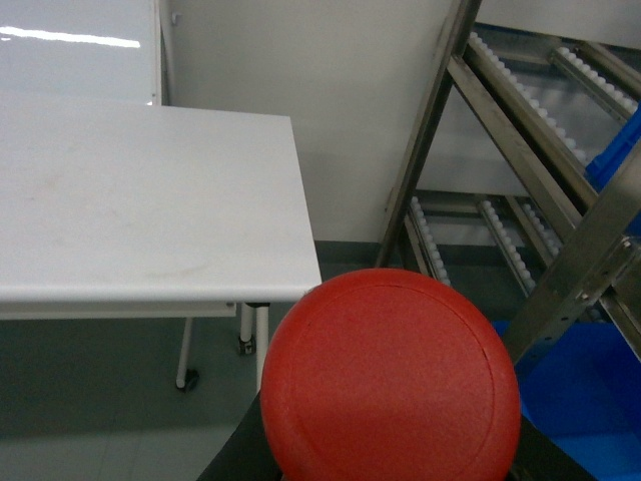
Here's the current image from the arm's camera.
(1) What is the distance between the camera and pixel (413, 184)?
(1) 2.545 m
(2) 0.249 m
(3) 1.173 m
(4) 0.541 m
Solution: (3) 1.173 m
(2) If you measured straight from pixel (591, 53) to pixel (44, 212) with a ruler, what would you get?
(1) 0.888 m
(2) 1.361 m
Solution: (2) 1.361 m
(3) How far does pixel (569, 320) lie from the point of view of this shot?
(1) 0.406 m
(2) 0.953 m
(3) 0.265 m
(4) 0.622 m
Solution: (4) 0.622 m
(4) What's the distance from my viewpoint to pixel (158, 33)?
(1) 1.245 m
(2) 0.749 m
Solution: (2) 0.749 m
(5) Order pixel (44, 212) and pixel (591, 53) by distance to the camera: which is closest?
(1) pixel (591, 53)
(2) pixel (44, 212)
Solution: (2) pixel (44, 212)
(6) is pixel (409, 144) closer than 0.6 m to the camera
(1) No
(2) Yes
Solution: (1) No
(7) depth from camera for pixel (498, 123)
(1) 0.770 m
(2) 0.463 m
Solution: (1) 0.770 m
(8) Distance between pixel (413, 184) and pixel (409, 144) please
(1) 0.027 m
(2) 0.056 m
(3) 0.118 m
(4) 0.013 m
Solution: (3) 0.118 m
